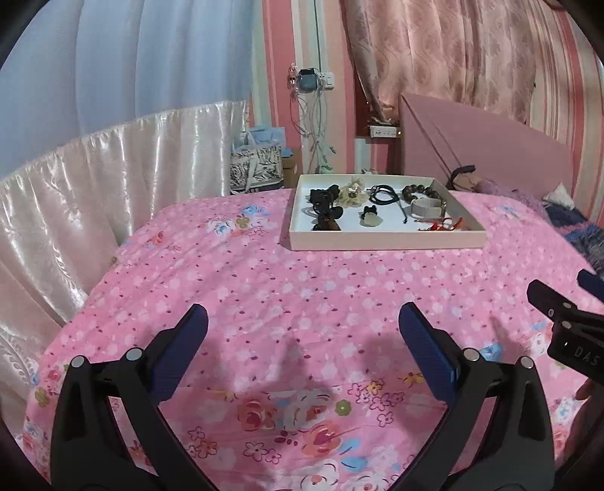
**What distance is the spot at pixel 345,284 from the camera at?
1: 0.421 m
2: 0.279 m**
2

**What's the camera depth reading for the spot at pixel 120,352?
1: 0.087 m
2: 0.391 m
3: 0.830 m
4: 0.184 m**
4

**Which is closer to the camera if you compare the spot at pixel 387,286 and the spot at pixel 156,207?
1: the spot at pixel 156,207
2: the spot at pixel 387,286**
2

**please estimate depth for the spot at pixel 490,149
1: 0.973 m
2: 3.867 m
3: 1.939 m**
1

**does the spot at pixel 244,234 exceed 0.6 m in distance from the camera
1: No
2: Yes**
1

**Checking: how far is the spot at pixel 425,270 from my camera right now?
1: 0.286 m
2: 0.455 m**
1

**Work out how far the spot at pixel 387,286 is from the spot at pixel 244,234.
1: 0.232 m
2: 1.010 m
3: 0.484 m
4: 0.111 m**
1

